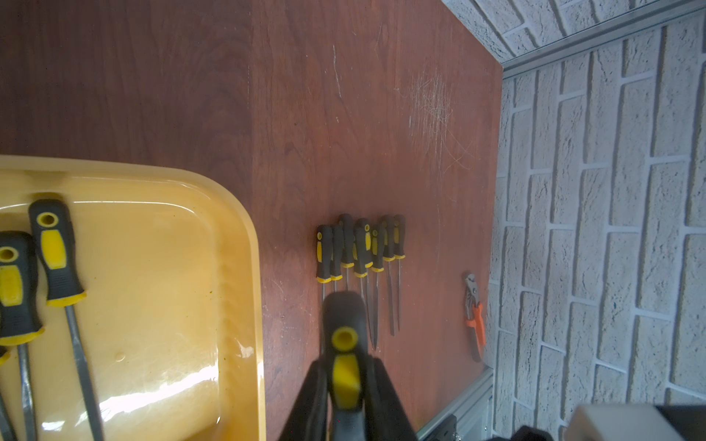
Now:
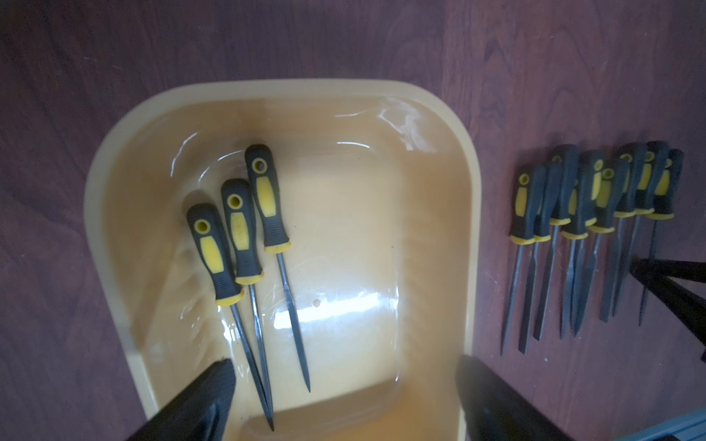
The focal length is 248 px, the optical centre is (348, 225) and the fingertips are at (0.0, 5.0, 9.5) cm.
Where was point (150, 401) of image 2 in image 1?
out of view
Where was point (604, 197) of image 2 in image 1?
[375, 248]
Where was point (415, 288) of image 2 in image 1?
[231, 327]
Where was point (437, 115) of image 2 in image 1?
[224, 199]
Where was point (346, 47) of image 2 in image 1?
[163, 129]
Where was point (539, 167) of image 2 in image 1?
[327, 228]
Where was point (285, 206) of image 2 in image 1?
[83, 258]
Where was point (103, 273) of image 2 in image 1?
out of view
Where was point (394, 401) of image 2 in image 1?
out of view
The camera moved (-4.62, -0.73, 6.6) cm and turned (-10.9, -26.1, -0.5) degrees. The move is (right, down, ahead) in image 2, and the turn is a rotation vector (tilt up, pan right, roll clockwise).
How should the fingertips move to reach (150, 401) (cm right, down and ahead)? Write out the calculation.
In image 1: out of view, so can't triangulate
Depth ≈ 10.8 cm
Right of the camera ≈ -8.7 cm
Down from the camera ≈ 7.2 cm
From the fingertips = (right, down, depth) - fingertips = (-8.7, 7.2, 10.8) - (0.0, 5.0, 9.5) = (-8.7, 2.2, 1.3) cm
Between the fingers? no
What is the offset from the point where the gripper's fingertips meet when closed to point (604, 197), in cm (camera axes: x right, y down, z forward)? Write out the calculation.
In image 1: (375, 248)
Lens distortion: small
Corrected for the turn = (375, 248) rotated by (10.9, 26.1, 0.5) degrees = (505, 200)
Parallax in x = 505 - 604 = -99 px
Pixels from centre = 505 - 348 = 157 px
Depth = (focal length * move right - pixels from centre * move ahead) / parallax = (248 * (-4.62) - 157 * 6.6) / (-99) = (-1145.76 - 1036.2) / (-99) = -2181.96 / (-99) = 22.0 cm
Right of the camera ≈ 22.9 cm
Down from the camera ≈ -2.4 cm
From the fingertips = (right, down, depth) - fingertips = (22.9, -2.4, 22.0) - (0.0, 5.0, 9.5) = (22.9, -7.4, 12.5) cm
Between the fingers? no
